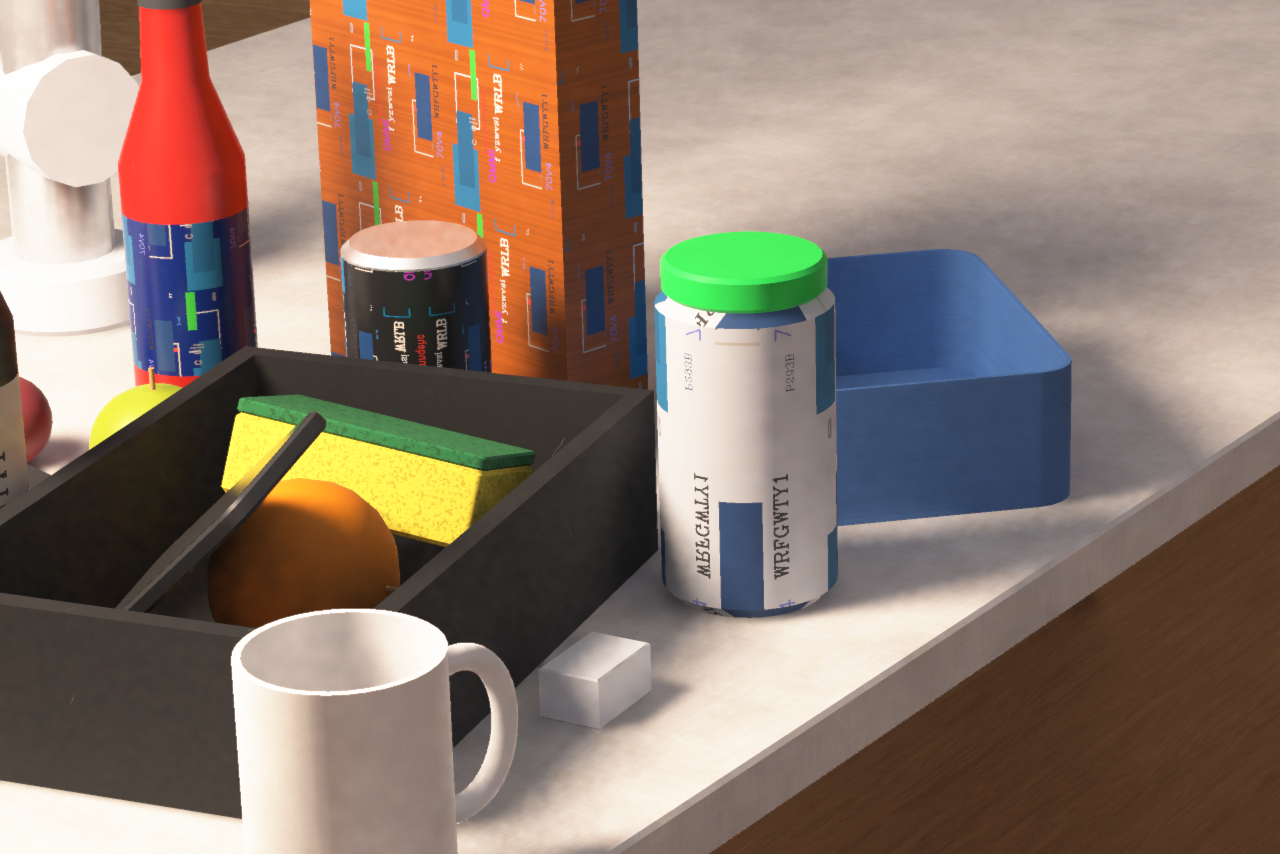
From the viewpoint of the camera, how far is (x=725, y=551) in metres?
1.554

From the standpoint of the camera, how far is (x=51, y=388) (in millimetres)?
1871

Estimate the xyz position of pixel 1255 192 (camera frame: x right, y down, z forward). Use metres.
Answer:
(0.354, -0.135, 2.134)

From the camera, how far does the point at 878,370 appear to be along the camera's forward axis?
184.9cm

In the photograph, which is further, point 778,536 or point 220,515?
point 778,536

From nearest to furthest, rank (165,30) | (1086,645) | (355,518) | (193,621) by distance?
(193,621), (355,518), (165,30), (1086,645)

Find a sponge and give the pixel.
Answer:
(385, 463)

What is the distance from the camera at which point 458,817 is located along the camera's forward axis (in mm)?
1345

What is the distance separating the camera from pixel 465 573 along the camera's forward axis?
4.741ft

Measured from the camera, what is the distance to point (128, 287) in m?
1.762

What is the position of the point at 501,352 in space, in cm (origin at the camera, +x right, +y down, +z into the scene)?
(-6.6, -3.6, 177.8)

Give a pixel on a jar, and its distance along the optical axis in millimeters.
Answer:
[747, 423], 1533 millimeters

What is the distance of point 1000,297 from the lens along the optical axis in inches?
70.10

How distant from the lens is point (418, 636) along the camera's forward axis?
1321 millimetres

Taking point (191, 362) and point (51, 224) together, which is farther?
point (51, 224)

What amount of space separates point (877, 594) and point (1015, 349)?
0.715ft

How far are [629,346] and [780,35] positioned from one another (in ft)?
2.573

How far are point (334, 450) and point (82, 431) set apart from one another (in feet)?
1.019

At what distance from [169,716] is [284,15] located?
4.476 meters
